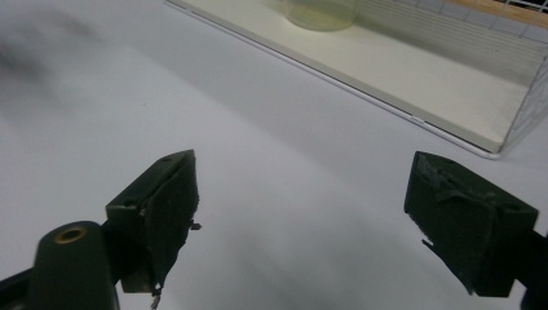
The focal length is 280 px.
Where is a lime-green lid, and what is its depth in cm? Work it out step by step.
Pixel: (322, 14)
Edge pixels: (286, 15), (354, 15)
Apparent size = 354 − 286 = 68 px
True size ≈ 7.4 cm
Distance from the camera = focal length × true size ÷ apparent size = 280 × 7.4 ÷ 68 = 30.5 cm
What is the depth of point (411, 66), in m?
0.244
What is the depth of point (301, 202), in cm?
17.9
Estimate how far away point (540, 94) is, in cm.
21.6
